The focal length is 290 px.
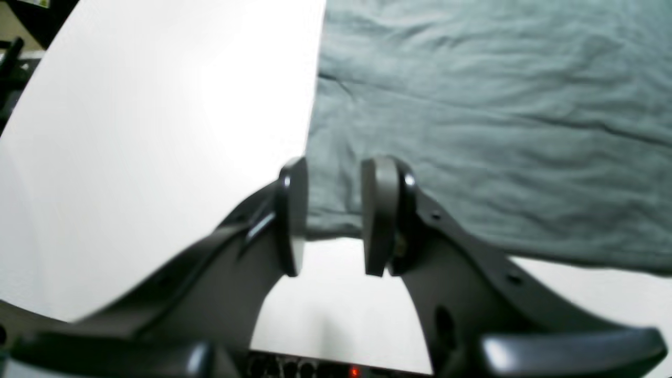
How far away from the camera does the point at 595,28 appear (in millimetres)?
247

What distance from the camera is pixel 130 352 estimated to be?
40 millimetres

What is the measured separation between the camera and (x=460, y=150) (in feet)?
0.666

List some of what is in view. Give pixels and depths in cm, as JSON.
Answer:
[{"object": "T-shirt", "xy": [472, 105], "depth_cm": 21.6}]

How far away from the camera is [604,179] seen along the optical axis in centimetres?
19.3

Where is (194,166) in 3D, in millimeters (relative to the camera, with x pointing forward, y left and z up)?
(201, 104, 18)

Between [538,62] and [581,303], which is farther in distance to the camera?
[538,62]

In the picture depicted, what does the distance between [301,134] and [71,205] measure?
0.533 ft

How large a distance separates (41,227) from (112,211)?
46 millimetres

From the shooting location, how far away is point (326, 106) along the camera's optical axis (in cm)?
20.8

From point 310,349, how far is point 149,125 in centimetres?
19.2

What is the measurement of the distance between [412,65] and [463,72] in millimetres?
41

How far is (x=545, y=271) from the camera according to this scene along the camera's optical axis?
17.6cm

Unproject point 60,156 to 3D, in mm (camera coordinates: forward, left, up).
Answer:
(200, 201, 25)

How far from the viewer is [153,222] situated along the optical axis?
18.7 cm

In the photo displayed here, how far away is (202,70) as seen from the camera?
0.735ft
